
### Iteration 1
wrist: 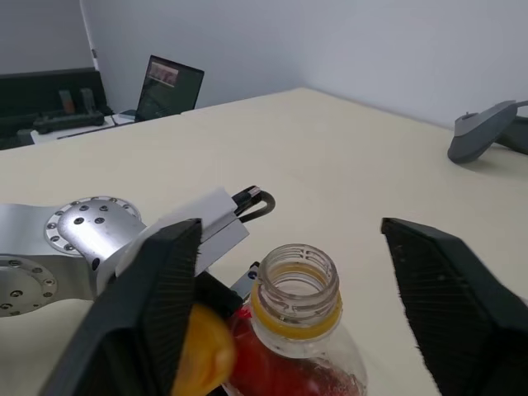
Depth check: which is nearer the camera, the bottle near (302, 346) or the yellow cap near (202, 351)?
The bottle


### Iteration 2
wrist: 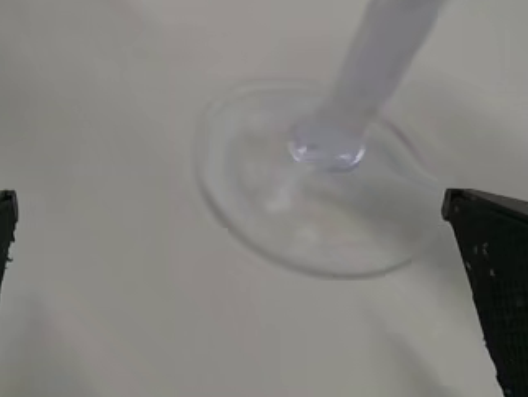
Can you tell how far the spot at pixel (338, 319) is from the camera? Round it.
Roughly 16cm

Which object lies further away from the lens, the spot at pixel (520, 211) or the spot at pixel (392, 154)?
The spot at pixel (392, 154)

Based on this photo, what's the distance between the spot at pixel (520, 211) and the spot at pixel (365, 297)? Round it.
Roughly 8cm

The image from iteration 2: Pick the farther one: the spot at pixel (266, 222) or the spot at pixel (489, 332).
The spot at pixel (266, 222)

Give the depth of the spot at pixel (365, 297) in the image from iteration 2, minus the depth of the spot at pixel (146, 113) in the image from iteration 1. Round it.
-95cm


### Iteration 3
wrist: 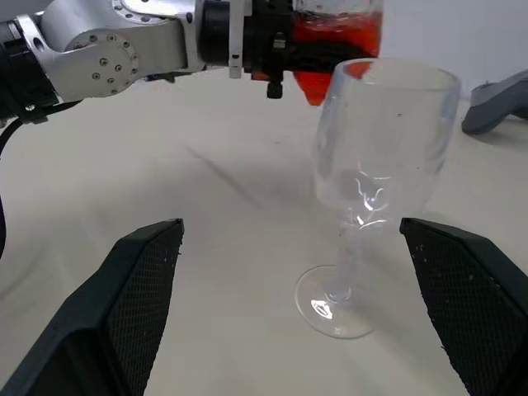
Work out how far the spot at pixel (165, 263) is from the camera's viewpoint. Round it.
Roughly 9cm

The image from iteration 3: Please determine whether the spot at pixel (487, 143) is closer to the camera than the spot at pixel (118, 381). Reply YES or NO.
NO

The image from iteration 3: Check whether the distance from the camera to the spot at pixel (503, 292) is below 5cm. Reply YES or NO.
NO

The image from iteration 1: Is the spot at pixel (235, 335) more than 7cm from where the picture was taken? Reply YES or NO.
YES

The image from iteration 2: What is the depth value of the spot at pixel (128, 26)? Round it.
Roughly 22cm

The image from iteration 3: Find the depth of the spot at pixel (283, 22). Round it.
Roughly 24cm

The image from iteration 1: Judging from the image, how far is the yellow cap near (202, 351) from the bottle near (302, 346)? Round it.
Roughly 5cm

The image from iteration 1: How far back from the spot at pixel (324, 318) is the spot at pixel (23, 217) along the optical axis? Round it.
Roughly 9cm

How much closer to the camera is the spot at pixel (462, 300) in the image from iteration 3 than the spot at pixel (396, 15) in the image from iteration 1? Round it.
60cm

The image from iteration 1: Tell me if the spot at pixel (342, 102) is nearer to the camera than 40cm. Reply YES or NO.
NO

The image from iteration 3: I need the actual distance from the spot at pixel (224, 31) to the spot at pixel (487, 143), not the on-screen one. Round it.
Roughly 44cm

